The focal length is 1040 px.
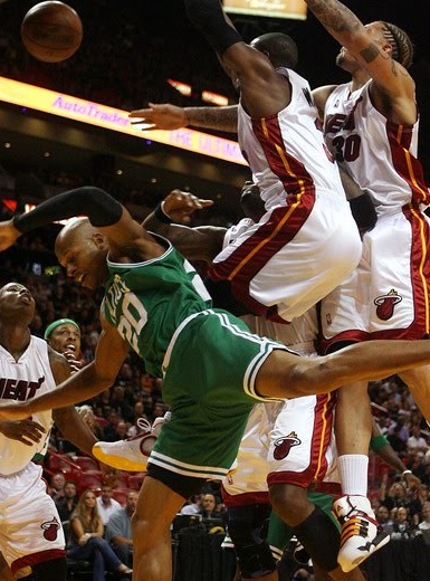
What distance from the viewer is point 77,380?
4.75m

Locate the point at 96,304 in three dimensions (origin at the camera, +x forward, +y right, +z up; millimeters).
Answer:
(22919, -2596, -307)

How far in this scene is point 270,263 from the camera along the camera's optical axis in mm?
4859

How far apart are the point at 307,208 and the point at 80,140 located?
20204mm

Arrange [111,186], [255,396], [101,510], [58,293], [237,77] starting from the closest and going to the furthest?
[255,396]
[237,77]
[101,510]
[58,293]
[111,186]

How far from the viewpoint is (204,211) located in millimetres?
26702

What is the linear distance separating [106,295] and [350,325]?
3.80ft

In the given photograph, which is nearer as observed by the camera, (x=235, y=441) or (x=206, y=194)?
(x=235, y=441)

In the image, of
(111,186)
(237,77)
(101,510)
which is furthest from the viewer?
(111,186)

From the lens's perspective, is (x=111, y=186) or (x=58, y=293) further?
(x=111, y=186)

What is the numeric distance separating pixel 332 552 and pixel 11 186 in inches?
864

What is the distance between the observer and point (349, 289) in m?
4.97

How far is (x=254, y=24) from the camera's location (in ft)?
89.7

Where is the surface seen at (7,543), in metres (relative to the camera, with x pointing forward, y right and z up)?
(5.26, -1.05, -1.27)

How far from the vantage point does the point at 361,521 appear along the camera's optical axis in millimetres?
4478

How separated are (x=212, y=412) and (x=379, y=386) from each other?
1921 cm

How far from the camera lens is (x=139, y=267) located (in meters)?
4.47

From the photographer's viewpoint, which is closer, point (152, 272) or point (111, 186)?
point (152, 272)

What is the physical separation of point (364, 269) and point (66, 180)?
21888 millimetres

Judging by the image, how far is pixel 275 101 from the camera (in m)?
4.86

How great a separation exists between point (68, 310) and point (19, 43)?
712 centimetres

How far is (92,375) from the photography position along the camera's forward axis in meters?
4.74

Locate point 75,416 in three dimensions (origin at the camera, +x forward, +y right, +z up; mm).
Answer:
(5837, -781, -703)
